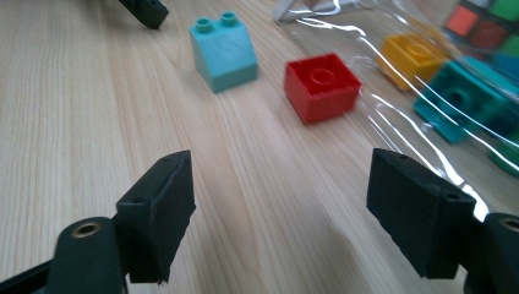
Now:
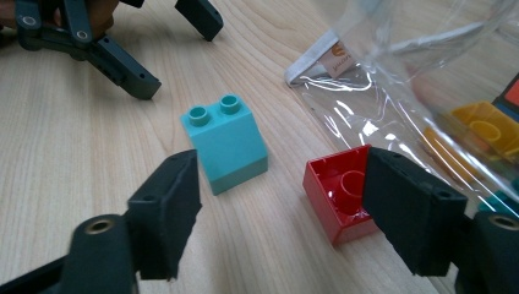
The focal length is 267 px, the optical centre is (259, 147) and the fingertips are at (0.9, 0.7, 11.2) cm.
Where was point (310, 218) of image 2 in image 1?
[290, 112]
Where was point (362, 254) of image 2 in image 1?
[328, 132]
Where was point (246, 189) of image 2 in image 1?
[240, 90]
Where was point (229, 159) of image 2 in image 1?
[227, 61]
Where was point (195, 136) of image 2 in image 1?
[200, 40]
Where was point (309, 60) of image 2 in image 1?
out of view
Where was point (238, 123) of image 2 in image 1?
[234, 34]
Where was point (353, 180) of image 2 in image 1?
[322, 75]
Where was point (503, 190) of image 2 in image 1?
[428, 90]
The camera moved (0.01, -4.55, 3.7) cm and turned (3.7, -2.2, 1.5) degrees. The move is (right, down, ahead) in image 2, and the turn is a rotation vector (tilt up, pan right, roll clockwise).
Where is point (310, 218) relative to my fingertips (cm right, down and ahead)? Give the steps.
Same point in image 1: (290, 112)
Lens distortion: small
Without the rotation = (290, 112) rotated by (-3.7, 2.2, -1.5) degrees = (300, 128)
Parallax in y = 128 − 218 = -90 px
Pixels from centre = 128 − 147 = -19 px
Depth = (focal length × move down − pixels from centre × move ahead) / parallax = (267 × (-4.55) − (-19) × 3.7) / (-90) = (-1214.85 − (-70.3)) / (-90) = -1144.55 / (-90) = 12.7 cm
Right of the camera = (x − centre x) × depth / focal length = (310 − 259) × 12.7 / 267 = 2.4 cm
Down from the camera = (y − centre y) × depth / focal length = (218 − 147) × 12.7 / 267 = 3.4 cm
From the fingertips = (right, down, depth) − fingertips = (2.4, 3.4, 12.7) − (0.9, 0.7, 11.2) = (1.5, 2.7, 1.5) cm
Between the fingers? no
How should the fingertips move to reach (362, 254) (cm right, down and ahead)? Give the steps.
Same point in image 1: (328, 132)
Lens distortion: small
Without the rotation = (328, 132) rotated by (-3.7, 2.2, -1.5) degrees = (339, 147)
Parallax in y = 147 − 254 = -107 px
Pixels from centre = 147 − 147 = 0 px
Depth = (focal length × move down − pixels from centre × move ahead) / parallax = (267 × (-4.55) − 0 × 3.7) / (-107) = (-1214.85 − 0) / (-107) = -1214.85 / (-107) = 11.4 cm
Right of the camera = (x − centre x) × depth / focal length = (362 − 259) × 11.4 / 267 = 4.4 cm
Down from the camera = (y − centre y) × depth / focal length = (254 − 147) × 11.4 / 267 = 4.6 cm
From the fingertips = (right, down, depth) − fingertips = (4.4, 4.6, 11.4) − (0.9, 0.7, 11.2) = (3.5, 3.9, 0.2) cm
Between the fingers? no
